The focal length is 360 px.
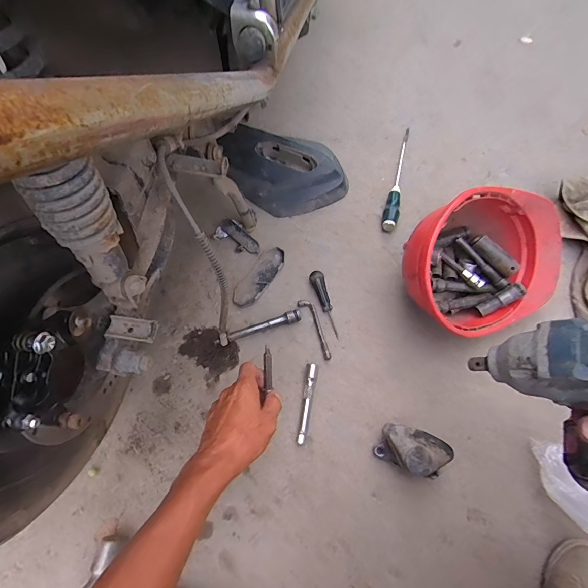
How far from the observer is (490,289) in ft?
2.028

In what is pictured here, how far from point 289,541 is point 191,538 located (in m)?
0.264

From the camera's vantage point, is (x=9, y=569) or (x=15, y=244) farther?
(x=9, y=569)

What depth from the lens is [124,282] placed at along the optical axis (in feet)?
1.105

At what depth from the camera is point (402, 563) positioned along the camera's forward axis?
49.6 cm

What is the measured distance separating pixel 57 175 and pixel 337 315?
1.599 feet

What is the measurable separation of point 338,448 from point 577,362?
377 millimetres

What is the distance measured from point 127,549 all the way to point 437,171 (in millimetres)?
806

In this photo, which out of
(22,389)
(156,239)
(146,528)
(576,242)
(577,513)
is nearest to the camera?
(22,389)

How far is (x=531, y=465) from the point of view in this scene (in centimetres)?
53.7

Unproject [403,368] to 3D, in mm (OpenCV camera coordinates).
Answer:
(186, 127, 603)

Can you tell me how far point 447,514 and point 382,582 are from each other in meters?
0.131

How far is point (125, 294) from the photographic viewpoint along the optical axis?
1.117 ft

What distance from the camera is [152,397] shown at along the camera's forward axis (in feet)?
1.932

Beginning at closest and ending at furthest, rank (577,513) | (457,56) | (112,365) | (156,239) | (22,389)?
(22,389) → (112,365) → (156,239) → (577,513) → (457,56)

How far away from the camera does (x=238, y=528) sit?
1.689ft

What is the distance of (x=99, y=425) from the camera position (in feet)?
1.560

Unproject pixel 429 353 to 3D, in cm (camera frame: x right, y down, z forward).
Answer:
(23.3, 10.3, 61.3)

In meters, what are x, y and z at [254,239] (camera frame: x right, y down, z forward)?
(-0.078, -0.107, 0.697)

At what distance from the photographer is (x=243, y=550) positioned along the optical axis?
0.503 m

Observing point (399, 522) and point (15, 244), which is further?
point (399, 522)

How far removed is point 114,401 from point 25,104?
495mm

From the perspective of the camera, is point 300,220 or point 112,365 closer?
point 112,365
